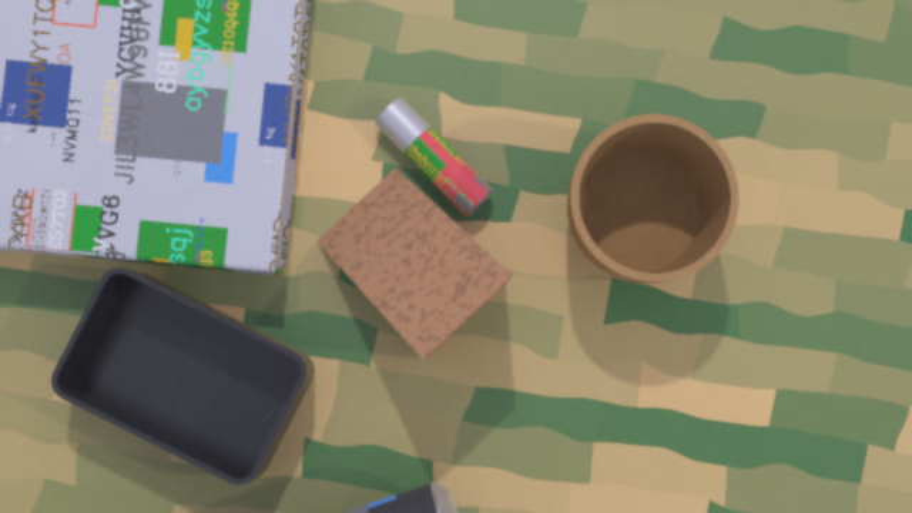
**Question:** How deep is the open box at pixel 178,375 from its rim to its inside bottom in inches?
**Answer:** 1.1 inches.

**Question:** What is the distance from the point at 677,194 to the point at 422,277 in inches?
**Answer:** 4.2 inches.

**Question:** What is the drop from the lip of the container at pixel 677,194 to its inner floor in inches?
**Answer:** 1.8 inches.

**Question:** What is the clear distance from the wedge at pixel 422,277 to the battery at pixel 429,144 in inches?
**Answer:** 0.2 inches.

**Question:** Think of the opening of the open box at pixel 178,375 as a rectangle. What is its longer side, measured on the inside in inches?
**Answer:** 3.1 inches.

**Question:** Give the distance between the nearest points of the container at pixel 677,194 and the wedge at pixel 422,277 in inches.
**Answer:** 1.1 inches.

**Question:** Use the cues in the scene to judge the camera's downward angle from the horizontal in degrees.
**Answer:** 86°.

